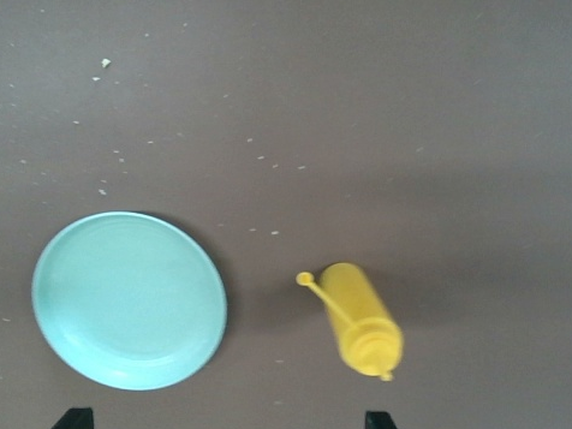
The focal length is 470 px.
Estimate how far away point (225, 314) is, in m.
0.48
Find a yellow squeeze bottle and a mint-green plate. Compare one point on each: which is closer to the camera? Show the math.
Yellow squeeze bottle: at (370, 339), depth ~ 34.7 cm
Mint-green plate: at (130, 303), depth ~ 49.9 cm
Comparison: 34.7 < 49.9
Closer to the camera: yellow squeeze bottle
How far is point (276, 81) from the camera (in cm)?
43.6
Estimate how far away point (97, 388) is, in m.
0.54
